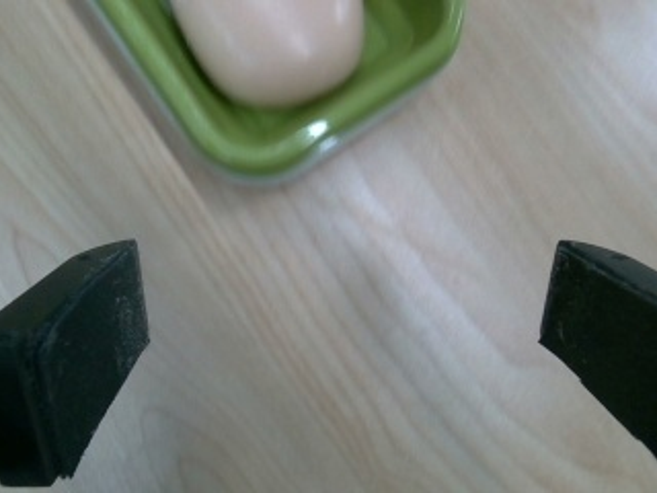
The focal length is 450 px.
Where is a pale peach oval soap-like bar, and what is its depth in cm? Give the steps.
Location: (276, 48)
Edges: (194, 53), (360, 53)
Size in pixels = 360 - 194 = 166 px
True size: about 5.0 cm
Distance from the camera = focal length * true size / size in pixels = 450 * 5.0 / 166 = 13.6 cm
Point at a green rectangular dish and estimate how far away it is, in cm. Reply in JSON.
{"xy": [261, 144], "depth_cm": 12.6}
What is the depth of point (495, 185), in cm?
16.8
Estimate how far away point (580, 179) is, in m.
0.17
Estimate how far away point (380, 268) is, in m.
0.16
